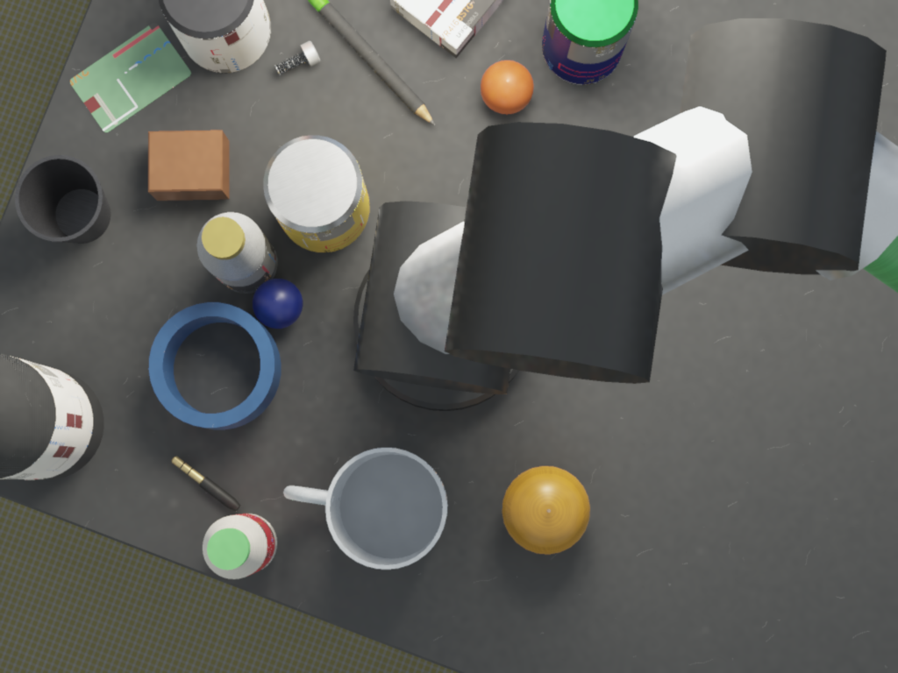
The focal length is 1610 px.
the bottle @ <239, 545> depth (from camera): 1.17 metres.
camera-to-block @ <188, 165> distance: 1.27 metres.
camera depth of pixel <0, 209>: 1.93 metres.
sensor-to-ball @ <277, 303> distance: 1.26 metres.
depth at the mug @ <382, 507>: 1.28 metres.
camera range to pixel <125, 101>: 1.31 metres.
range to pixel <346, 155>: 1.20 metres.
